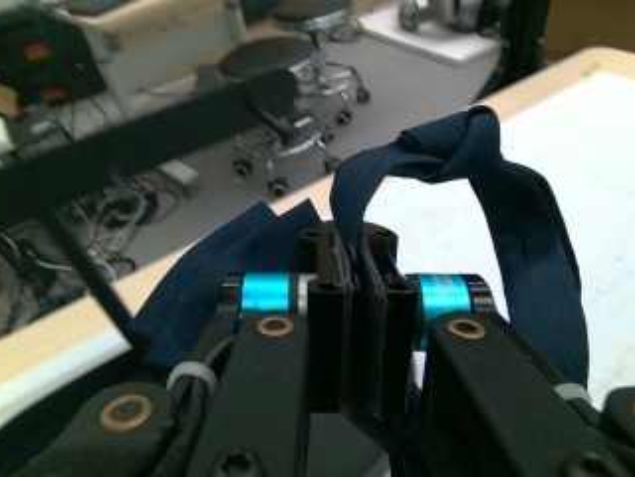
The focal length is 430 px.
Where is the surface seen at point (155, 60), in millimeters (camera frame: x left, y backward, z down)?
(626, -1636, -686)

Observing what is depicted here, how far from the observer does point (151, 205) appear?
5.289 ft

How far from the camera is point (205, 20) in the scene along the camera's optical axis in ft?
5.601

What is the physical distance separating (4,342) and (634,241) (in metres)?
0.535

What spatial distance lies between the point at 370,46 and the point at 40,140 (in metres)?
1.768

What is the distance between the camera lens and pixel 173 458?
0.168ft

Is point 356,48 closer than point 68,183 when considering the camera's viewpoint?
No

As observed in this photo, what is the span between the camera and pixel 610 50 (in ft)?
1.991

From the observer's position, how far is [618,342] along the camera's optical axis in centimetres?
28.5

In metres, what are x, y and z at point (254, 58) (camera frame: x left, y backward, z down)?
(0.197, -1.344, -0.564)

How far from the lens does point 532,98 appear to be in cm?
54.4

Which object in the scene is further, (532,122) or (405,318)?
(532,122)

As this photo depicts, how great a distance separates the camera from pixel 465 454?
65mm

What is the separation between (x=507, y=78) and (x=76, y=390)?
146.4 cm

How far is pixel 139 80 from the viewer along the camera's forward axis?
1.630 m

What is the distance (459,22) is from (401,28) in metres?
0.349

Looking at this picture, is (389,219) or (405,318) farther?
(389,219)

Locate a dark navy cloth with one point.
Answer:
(516,199)
